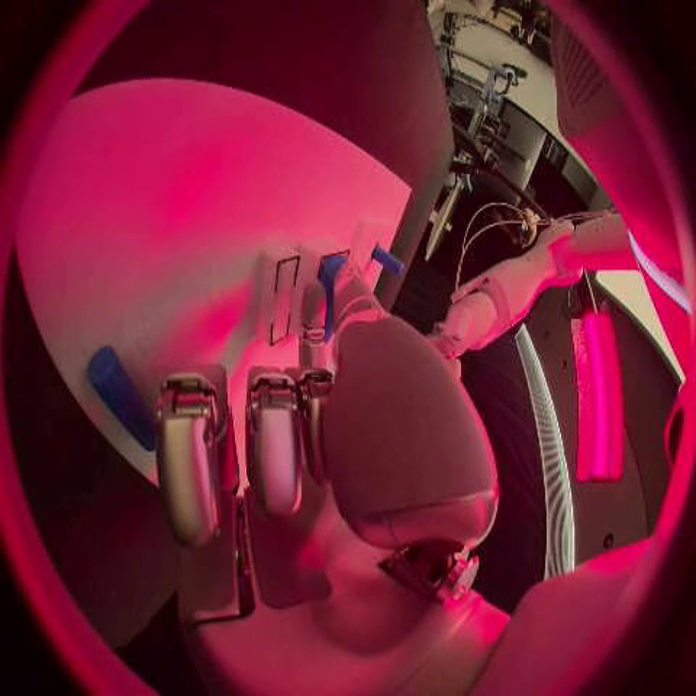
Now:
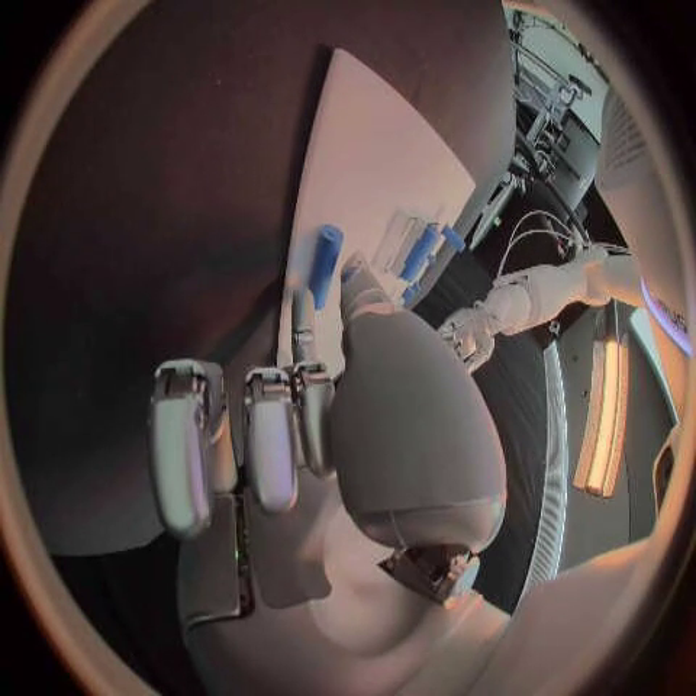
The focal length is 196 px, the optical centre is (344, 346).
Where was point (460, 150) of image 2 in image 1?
[367, 140]
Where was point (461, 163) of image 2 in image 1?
[377, 160]
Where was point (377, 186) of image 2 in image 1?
[183, 246]
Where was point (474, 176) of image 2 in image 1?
[406, 178]
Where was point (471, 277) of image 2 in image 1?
[431, 288]
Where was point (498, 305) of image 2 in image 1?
[457, 325]
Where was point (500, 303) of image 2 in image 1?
[460, 322]
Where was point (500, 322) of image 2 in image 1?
[464, 341]
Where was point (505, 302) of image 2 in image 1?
[465, 319]
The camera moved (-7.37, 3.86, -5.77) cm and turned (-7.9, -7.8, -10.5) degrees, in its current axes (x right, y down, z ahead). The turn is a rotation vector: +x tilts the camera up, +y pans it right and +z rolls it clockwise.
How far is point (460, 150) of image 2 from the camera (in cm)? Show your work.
Match in image 1: (367, 140)
Lens distortion: too large to triangulate
Depth by eye: about 16.0 cm
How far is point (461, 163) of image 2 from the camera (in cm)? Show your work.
Match in image 1: (377, 160)
Lens distortion: too large to triangulate
Depth by eye: about 18.3 cm
